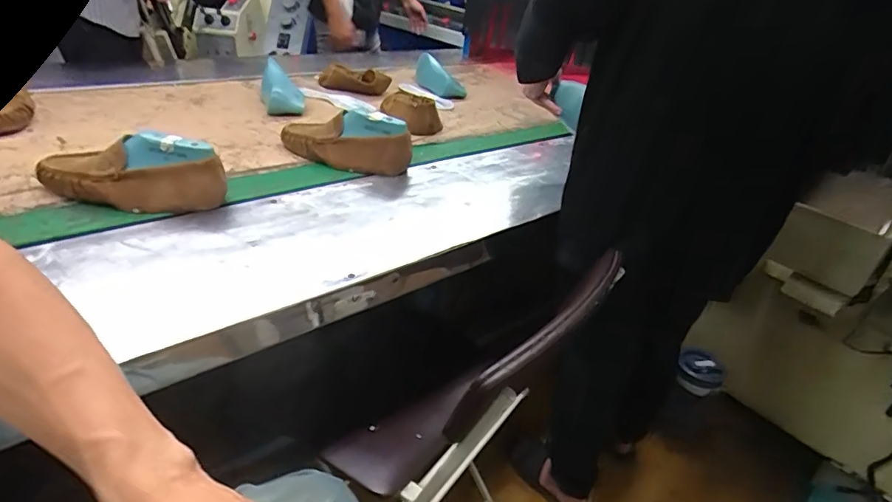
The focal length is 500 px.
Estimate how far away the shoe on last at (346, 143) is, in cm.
100.0
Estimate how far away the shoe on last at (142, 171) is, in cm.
77.7
